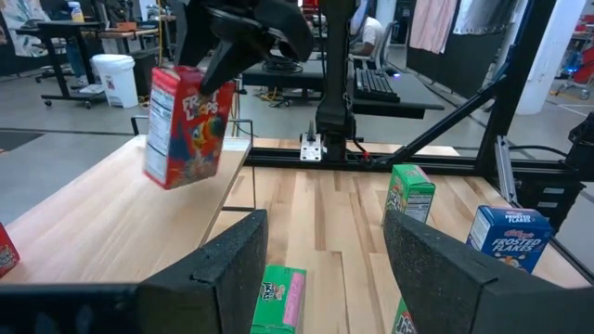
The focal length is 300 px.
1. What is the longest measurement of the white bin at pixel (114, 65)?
592 millimetres
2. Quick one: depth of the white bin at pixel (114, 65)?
3453 millimetres
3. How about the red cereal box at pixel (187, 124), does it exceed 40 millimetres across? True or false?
True
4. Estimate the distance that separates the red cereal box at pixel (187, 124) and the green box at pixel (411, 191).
318 millimetres
